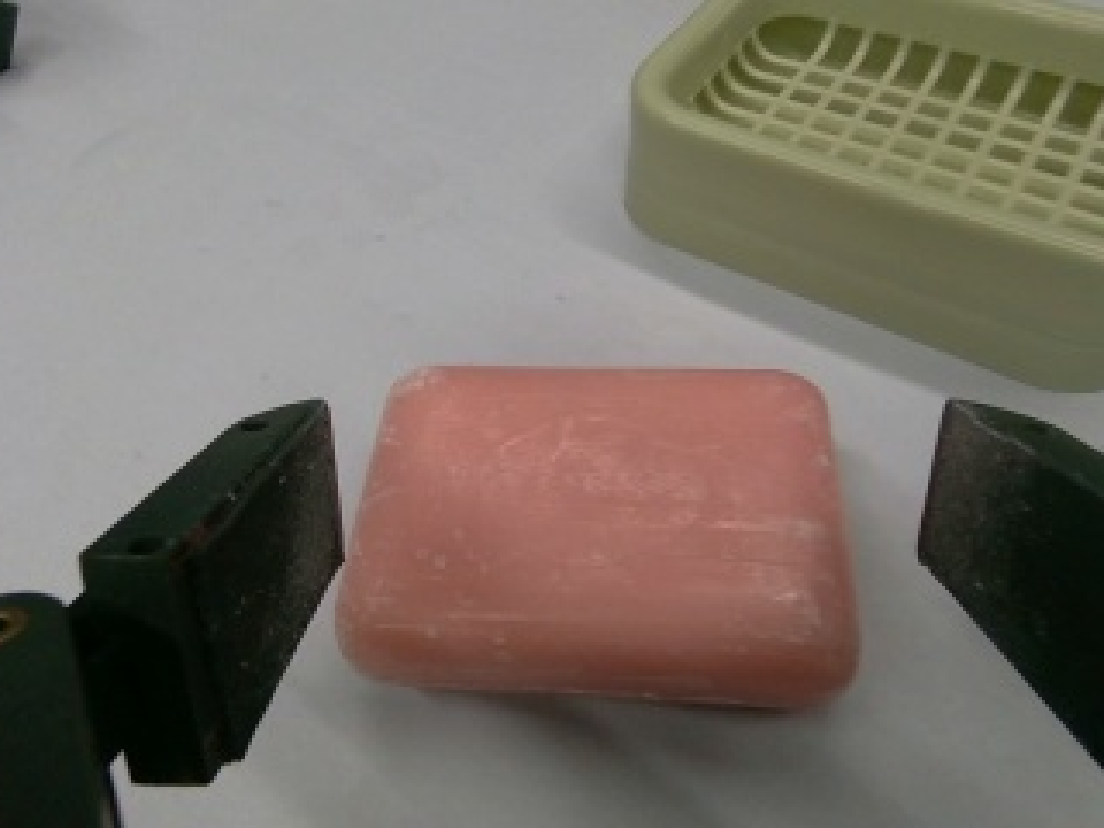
- Width across the pink soap bar, please. [centimeters]
- 5.2 centimeters.
- I need the length of the pink soap bar. [centimeters]
- 7.4 centimeters.
- How far would I have to move to get from the pink soap bar @ [602, 543] to the soap dish @ [967, 163] in a straight line in centimeters?
- 12.9 centimeters.
- Pick the nearer of the pink soap bar and the soap dish.
- The pink soap bar.
